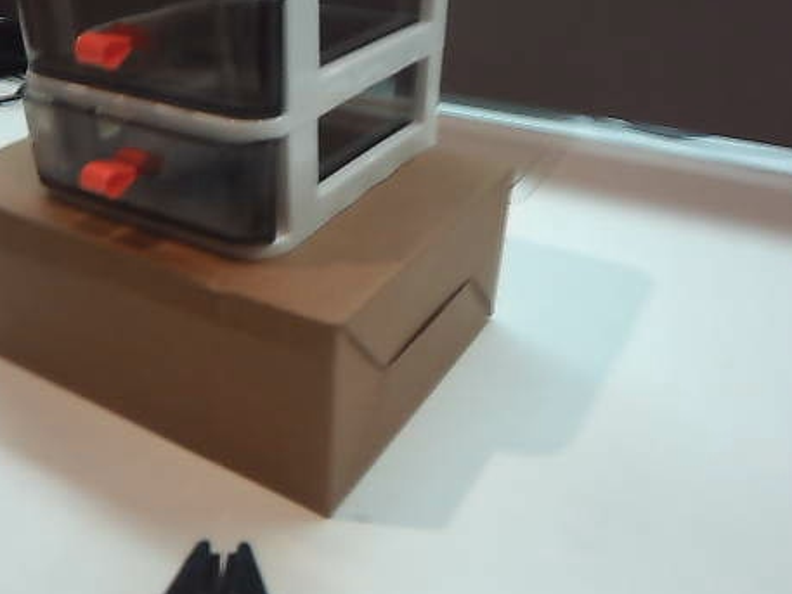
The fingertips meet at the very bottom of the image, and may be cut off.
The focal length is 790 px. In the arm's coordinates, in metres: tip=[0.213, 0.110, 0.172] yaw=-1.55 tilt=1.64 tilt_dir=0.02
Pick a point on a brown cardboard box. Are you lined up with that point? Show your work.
Brown cardboard box: pixel (286, 366)
Going straight down, the gripper lands: below the image
Gap right in the image: about 0.002 m
Gap up in the image: about 0.165 m
Image right, in the arm's axes = (cos(yaw), sin(yaw)) = (cos(-1.55), sin(-1.55)) = (0.021, -1.000)
Image up, in the arm's axes = (-sin(yaw), cos(yaw)) = (1.000, 0.021)
Move = gap right * image right + gap up * image up = 0.002 * (0.021, -1.000) + 0.165 * (1.000, 0.021) = (0.165, 0.001) m
New position = tip + move = (0.213, 0.110) + (0.165, 0.001) = (0.378, 0.111) m
Distance to move = sqrt(0.165^2 + 0.001^2) = 0.165 m
Lined up (within 0.02 m)? 0.165 >= 0.02, so no
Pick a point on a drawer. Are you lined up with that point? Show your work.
Drawer: pixel (207, 186)
Going straight down, the gripper lands: below the image
Gap right in the image: about -0.030 m
Gap up in the image: about 0.208 m
Image right, in the arm's axes = (cos(yaw), sin(yaw)) = (cos(-1.55), sin(-1.55)) = (0.021, -1.000)
Image up, in the arm's axes = (-sin(yaw), cos(yaw)) = (1.000, 0.021)
Move = gap right * image right + gap up * image up = -0.030 * (0.021, -1.000) + 0.208 * (1.000, 0.021) = (0.207, 0.034) m
New position = tip + move = (0.213, 0.110) + (0.207, 0.034) = (0.420, 0.144) m
Distance to move = sqrt(0.207^2 + 0.034^2) = 0.210 m
Lined up (within 0.02 m)? 0.210 >= 0.02, so no
